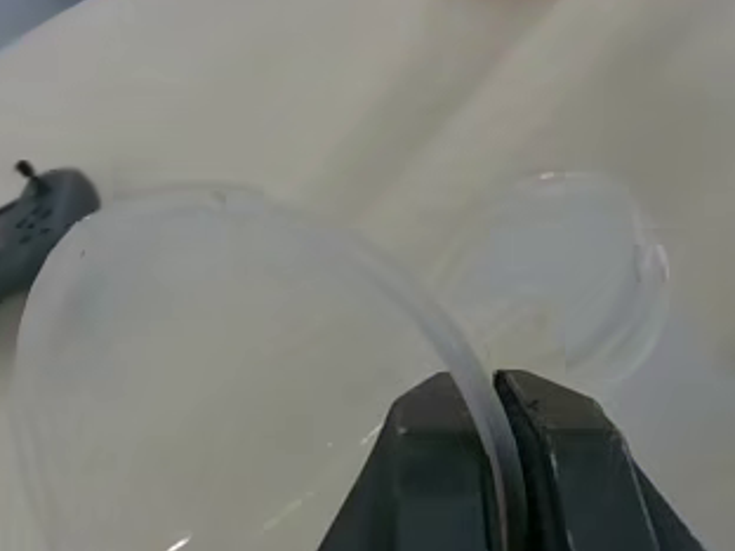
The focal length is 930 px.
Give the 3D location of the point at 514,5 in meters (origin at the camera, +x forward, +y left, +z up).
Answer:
(0.449, -0.070, 0.128)

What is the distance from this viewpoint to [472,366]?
0.088m

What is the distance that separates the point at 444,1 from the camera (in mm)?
485

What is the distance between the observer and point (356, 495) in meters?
0.072

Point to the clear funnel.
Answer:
[191,425]

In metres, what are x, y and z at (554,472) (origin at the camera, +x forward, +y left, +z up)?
(0.069, -0.014, -0.015)

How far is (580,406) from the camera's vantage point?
8.0 centimetres

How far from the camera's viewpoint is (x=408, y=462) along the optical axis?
70mm

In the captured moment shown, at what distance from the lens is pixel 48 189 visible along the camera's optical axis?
52.9 centimetres

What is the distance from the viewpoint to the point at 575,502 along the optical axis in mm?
66

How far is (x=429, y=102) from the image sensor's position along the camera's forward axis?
436 mm
